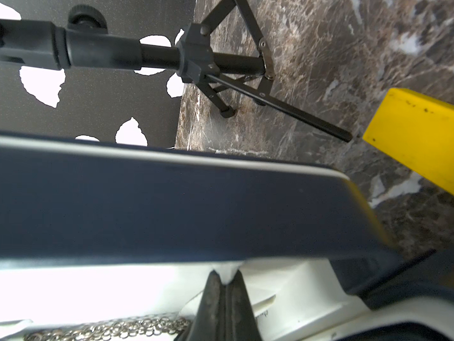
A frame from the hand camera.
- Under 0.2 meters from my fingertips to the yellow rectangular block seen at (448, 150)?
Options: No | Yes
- Yes
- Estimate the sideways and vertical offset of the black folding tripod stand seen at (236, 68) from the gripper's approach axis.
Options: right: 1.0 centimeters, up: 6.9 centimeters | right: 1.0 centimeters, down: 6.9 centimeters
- right: 1.0 centimeters, up: 6.9 centimeters
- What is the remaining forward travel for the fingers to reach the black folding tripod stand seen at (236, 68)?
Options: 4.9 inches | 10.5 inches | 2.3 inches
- 4.9 inches
